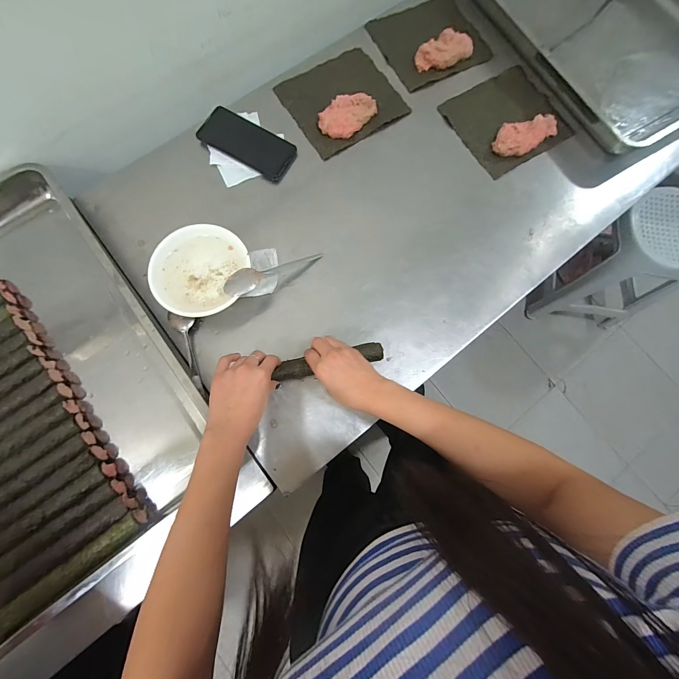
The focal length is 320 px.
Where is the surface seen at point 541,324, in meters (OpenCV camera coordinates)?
(0.827, -0.063, 1.303)

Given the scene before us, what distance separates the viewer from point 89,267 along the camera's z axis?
0.553 metres

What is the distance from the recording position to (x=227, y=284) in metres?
0.460

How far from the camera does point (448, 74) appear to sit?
2.006 feet

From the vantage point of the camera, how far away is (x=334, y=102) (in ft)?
1.814

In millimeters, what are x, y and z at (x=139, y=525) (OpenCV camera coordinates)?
(-263, 245, 419)

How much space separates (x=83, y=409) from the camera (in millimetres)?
469

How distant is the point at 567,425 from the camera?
1.227m

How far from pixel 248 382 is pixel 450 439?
240 millimetres

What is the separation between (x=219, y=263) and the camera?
502mm

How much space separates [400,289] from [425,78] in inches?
16.56

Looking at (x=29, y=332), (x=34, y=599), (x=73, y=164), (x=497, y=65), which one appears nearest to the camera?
(x=34, y=599)

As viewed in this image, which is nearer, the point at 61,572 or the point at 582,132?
the point at 61,572

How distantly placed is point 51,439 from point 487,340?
133.6 cm

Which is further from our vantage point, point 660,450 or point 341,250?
point 660,450

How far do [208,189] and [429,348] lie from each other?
45.9 cm

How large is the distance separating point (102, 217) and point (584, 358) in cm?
160.6

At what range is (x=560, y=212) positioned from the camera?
0.556 metres

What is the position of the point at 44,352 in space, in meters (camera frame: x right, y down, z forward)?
(-0.442, 0.020, 0.477)

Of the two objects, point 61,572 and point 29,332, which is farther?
point 29,332

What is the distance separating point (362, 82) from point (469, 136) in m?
0.225

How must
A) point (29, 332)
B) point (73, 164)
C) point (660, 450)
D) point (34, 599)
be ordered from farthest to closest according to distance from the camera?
point (660, 450)
point (73, 164)
point (29, 332)
point (34, 599)

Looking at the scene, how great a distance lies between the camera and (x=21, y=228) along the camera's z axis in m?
0.508
